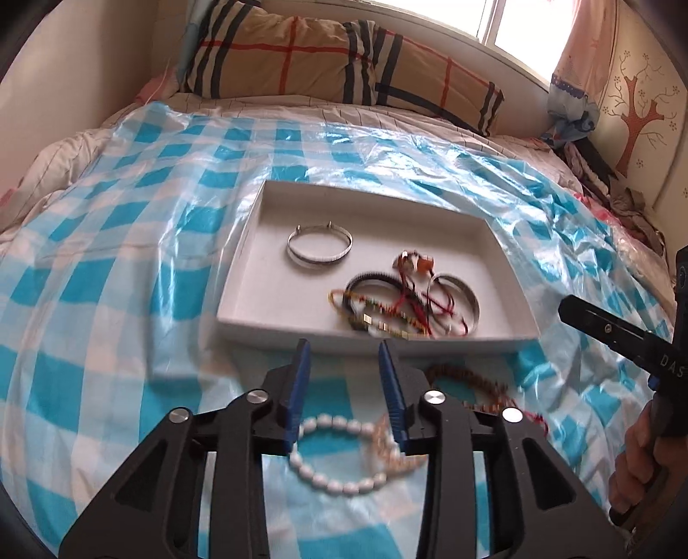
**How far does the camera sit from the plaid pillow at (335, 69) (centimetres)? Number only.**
63

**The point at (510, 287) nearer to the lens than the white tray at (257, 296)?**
no

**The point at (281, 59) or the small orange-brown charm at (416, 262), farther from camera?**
point at (281, 59)

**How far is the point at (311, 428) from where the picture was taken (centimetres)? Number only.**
15

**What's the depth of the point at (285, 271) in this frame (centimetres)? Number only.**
24

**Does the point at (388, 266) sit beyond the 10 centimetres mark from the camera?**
yes

